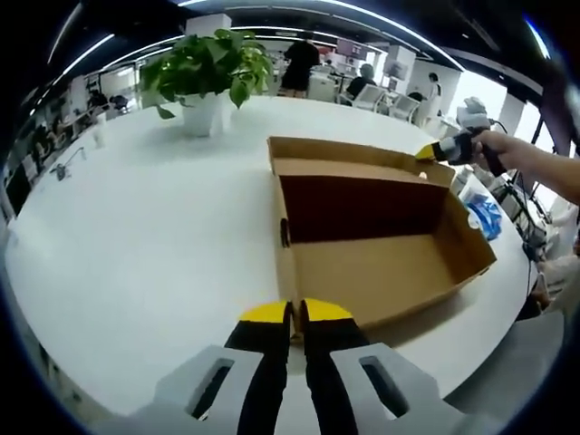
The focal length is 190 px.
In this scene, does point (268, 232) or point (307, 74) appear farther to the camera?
point (307, 74)

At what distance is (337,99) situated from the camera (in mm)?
2361

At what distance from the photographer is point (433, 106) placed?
2.354 meters

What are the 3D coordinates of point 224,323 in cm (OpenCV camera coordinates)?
(-7.5, 11.1, 16.4)

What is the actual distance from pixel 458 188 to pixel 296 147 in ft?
1.250

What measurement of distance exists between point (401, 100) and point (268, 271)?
3.341 meters

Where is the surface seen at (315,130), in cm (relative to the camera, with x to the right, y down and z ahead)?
(5.8, -26.1, 54.7)

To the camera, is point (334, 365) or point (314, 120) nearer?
point (334, 365)

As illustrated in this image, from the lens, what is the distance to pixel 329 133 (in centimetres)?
54.4

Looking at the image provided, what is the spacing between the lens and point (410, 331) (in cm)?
17.2

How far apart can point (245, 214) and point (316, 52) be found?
8.754 feet

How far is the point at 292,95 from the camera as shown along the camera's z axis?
7.684 ft

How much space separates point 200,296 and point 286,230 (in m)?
0.131

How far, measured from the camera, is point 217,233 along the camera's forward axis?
242 millimetres

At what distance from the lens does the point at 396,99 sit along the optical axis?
2.354 metres

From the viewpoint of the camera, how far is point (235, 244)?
0.770 ft

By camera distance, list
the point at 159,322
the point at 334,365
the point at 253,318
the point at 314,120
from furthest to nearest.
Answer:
1. the point at 314,120
2. the point at 159,322
3. the point at 253,318
4. the point at 334,365
